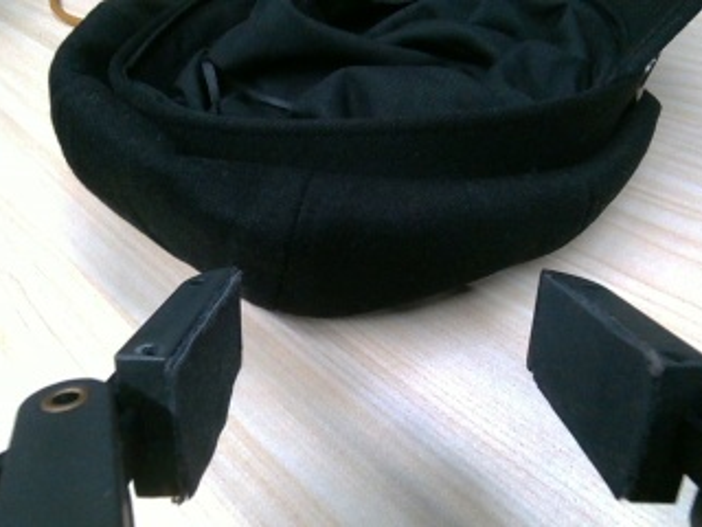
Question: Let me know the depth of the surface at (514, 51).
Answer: ~22.3 centimeters

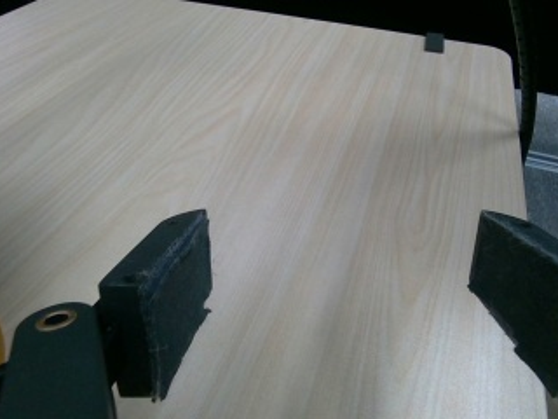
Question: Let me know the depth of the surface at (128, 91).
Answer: ~36.6 centimeters

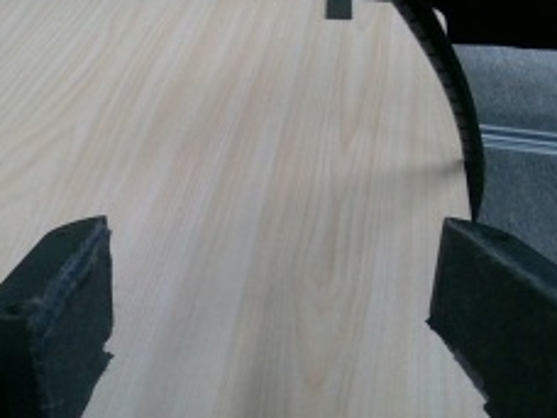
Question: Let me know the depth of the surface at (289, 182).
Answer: ~29.8 centimeters

